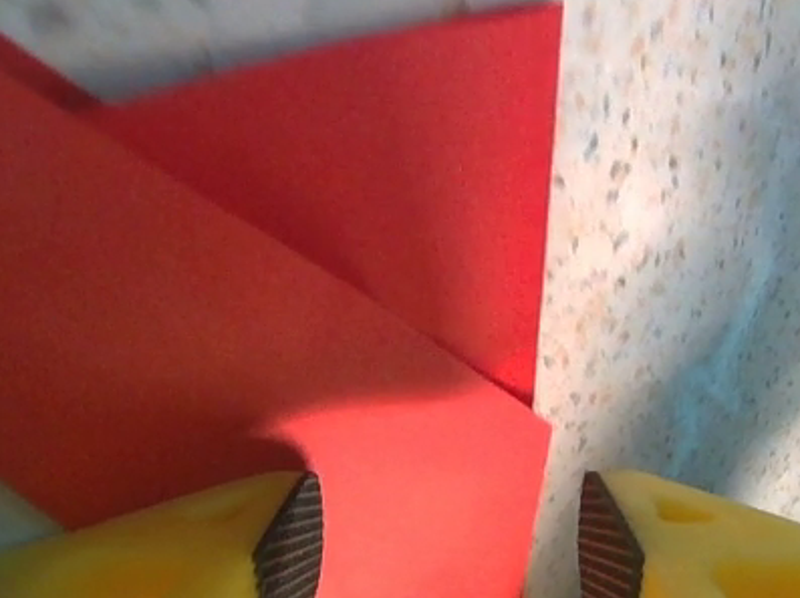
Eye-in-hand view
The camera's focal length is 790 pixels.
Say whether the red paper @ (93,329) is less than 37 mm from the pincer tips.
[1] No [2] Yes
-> [1]
